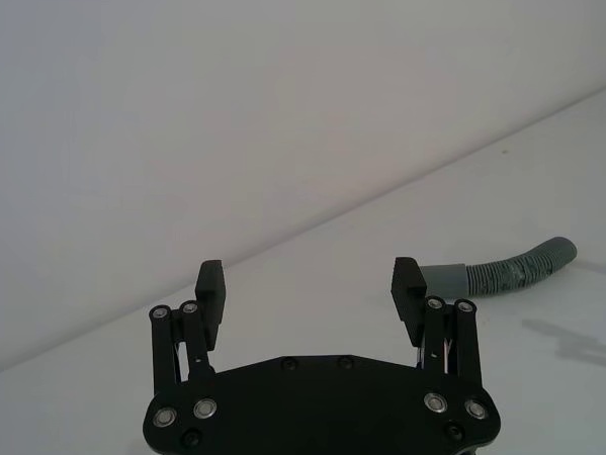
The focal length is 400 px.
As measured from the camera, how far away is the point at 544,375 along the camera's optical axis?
10.57 inches

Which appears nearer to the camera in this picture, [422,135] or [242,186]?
[242,186]

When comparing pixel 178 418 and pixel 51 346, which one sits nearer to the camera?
pixel 178 418

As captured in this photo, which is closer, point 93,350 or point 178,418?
point 178,418

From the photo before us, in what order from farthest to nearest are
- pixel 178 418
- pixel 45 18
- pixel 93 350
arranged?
pixel 93 350 > pixel 45 18 > pixel 178 418

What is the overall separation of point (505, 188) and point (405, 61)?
0.187 metres

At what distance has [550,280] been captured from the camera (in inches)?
13.16

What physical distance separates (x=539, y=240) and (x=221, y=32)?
34.9 cm

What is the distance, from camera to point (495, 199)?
1.477 ft

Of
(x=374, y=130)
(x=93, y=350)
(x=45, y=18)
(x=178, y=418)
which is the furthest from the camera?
(x=374, y=130)

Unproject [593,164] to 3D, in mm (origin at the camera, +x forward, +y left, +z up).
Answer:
(460, -334, 73)

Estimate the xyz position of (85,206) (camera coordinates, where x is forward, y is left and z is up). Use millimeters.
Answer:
(357, 199, 19)

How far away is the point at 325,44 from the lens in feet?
1.304

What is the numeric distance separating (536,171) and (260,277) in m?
0.351

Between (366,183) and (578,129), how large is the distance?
0.995 feet

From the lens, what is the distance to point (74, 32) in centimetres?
29.7

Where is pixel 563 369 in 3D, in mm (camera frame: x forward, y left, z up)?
(269, -175, -96)

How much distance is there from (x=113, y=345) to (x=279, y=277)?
182mm

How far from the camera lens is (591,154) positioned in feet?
1.576

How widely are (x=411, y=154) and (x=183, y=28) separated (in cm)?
31.4

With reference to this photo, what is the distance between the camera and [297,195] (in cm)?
46.7

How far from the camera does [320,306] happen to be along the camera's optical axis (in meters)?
0.378

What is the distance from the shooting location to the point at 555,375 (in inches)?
10.50
